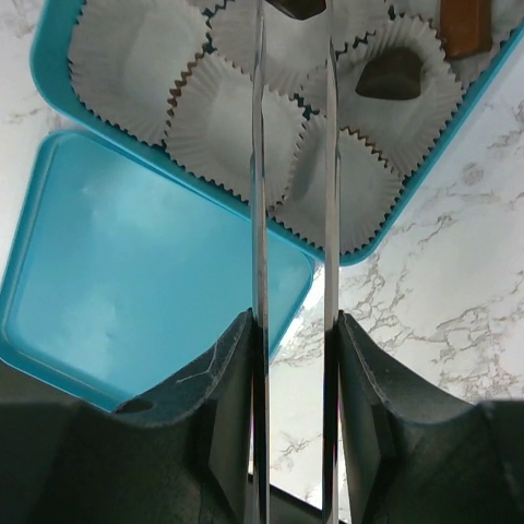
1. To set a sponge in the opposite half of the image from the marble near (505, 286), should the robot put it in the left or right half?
Left.
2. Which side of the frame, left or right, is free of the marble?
Left.
